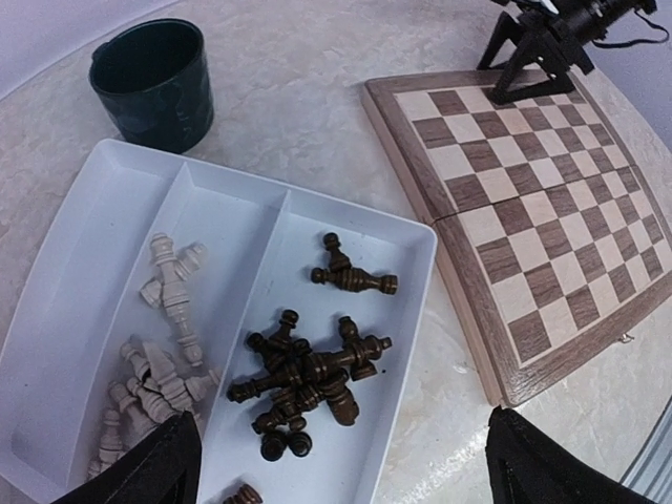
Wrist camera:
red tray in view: No.
pixel of the board: (525, 210)
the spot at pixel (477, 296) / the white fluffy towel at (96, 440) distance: Not in frame.
